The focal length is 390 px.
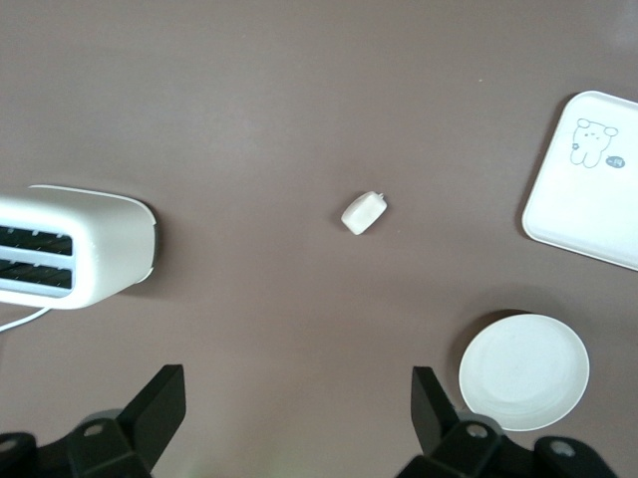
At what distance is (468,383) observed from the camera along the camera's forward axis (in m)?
0.62

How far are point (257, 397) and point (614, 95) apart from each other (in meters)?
0.71

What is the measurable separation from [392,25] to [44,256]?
1.843ft

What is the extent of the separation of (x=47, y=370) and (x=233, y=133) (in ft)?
1.71

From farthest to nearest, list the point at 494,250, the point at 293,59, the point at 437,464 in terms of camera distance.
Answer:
the point at 494,250 → the point at 293,59 → the point at 437,464

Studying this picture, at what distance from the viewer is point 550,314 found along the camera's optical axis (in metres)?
0.61

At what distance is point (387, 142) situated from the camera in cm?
57.2

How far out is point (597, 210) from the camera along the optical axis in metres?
0.57

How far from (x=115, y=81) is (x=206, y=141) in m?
0.16

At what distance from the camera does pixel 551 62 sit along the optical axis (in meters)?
0.54

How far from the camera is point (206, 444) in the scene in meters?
0.67

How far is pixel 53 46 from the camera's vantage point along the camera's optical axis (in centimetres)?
56.7

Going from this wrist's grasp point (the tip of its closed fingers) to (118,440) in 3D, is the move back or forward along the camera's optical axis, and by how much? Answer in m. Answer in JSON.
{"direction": "back", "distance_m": 0.065}

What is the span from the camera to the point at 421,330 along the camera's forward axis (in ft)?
2.03

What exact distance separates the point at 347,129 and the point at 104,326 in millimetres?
510

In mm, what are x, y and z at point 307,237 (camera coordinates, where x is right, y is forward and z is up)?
(-23, 601, 9)

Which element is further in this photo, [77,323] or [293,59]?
[77,323]

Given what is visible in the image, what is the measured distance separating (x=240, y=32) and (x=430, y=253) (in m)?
0.43

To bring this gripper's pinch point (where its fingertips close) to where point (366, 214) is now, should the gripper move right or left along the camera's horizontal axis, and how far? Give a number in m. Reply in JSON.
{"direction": "right", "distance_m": 0.075}

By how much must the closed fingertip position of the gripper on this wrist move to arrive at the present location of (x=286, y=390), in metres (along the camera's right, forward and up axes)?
(-0.049, 0.482, -0.186)

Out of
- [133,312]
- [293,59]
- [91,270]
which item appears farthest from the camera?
[133,312]

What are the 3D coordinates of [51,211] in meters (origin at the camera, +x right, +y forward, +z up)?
(-0.324, 0.459, 0.038)

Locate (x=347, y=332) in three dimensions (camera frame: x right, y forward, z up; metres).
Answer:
(0.041, 0.625, -0.144)

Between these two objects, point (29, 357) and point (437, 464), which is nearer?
point (437, 464)

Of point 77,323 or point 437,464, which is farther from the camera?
point 77,323

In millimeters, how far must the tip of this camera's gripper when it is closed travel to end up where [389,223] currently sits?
452

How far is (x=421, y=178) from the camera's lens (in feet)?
1.90
